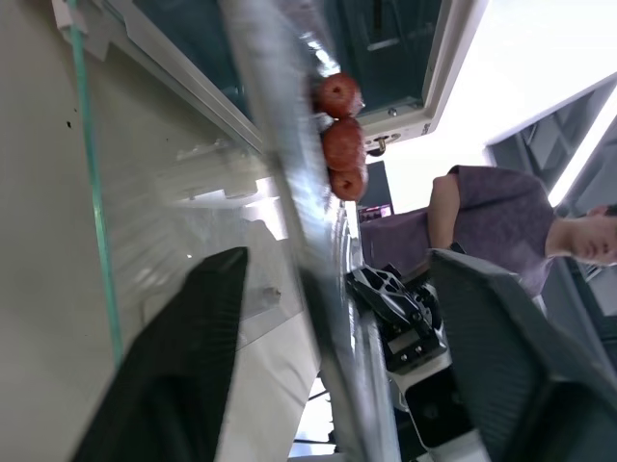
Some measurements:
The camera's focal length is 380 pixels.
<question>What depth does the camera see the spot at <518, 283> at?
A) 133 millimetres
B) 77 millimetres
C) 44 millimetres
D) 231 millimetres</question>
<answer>B) 77 millimetres</answer>
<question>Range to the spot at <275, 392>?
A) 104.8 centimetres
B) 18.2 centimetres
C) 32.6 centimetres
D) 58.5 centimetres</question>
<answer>C) 32.6 centimetres</answer>
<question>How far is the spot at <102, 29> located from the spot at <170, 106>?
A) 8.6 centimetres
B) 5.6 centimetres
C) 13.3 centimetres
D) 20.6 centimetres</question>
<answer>B) 5.6 centimetres</answer>
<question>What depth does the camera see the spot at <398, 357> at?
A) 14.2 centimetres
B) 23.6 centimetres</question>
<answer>B) 23.6 centimetres</answer>
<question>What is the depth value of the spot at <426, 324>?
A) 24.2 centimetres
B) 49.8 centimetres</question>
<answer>A) 24.2 centimetres</answer>
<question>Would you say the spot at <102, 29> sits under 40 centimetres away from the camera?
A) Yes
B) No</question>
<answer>A) Yes</answer>
